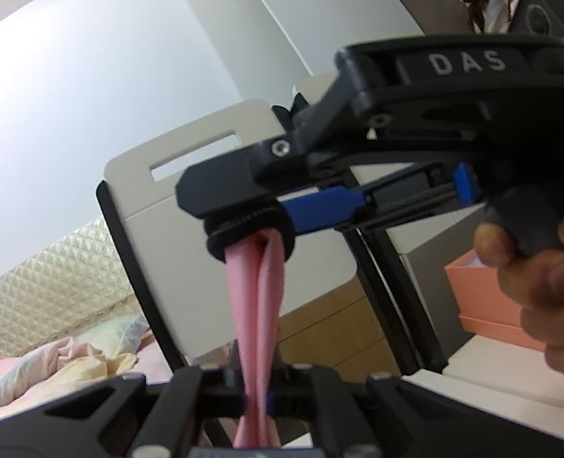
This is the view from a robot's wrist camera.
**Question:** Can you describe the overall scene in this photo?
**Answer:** A black mechanical gripper holds a strip of soft material up close, with a person's fingers visible at the right edge. Behind it are a pale panel with a slot near its top, a box on a light surface, and a bed with rumpled bedding in what looks like a bedroom.

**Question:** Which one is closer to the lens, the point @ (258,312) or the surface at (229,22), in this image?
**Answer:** point @ (258,312)

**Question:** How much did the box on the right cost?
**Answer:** I can't tell from the photo.

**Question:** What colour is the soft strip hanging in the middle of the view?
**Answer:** The hanging strip is pink.

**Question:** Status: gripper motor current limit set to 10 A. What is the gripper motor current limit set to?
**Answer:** 10 A

